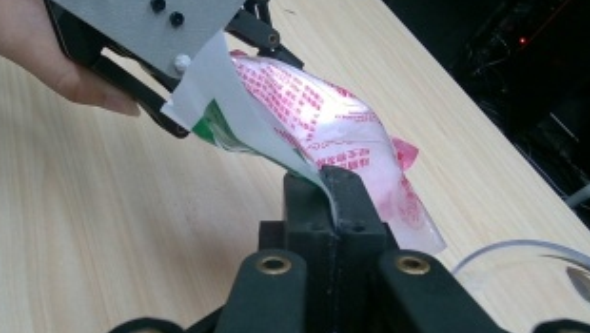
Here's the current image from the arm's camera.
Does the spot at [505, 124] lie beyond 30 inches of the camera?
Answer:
yes
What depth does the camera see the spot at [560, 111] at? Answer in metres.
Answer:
1.985 metres
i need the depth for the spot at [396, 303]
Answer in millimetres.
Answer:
65 millimetres
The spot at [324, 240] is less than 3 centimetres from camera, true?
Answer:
no
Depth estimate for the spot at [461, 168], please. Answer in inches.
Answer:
18.5 inches
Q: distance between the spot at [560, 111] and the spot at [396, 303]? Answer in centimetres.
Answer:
230.2 centimetres
